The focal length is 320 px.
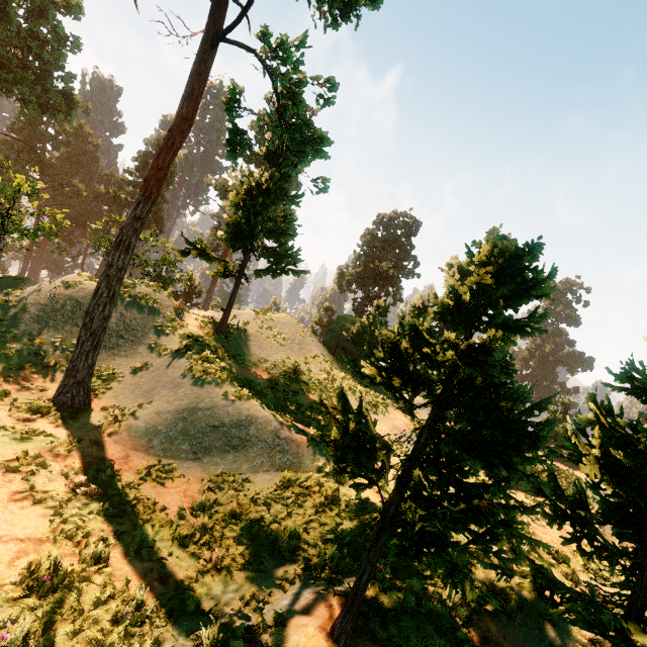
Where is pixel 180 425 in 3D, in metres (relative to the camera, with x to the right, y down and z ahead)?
(-4.71, 3.34, 10.65)

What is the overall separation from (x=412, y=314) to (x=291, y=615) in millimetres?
17741

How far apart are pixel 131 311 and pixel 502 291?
53.7 feet

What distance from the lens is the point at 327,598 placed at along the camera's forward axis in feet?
17.5

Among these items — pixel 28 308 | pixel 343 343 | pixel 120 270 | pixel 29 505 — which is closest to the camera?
pixel 29 505

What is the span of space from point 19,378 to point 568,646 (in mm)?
16793

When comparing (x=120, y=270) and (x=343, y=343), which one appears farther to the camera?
(x=343, y=343)

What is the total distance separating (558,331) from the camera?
67812 mm

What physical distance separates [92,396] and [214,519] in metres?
7.36

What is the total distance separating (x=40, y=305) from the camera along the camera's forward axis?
1405cm

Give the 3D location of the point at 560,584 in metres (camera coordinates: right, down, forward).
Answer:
(3.64, 4.02, 4.97)

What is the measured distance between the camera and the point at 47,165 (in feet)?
158

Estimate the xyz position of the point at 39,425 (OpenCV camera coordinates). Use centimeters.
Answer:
(-854, 306, 974)

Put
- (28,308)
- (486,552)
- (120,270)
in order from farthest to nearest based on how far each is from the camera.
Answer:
(28,308) > (120,270) > (486,552)

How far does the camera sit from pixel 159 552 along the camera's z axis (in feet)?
22.3

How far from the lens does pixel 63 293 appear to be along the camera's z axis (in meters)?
14.8

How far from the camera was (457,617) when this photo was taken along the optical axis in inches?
232

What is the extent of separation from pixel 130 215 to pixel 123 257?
4.56 ft

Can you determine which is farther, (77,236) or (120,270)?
(77,236)

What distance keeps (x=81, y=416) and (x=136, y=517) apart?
5296 mm

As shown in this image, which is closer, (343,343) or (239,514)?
(239,514)

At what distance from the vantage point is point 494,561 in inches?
281

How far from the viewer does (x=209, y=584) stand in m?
6.29
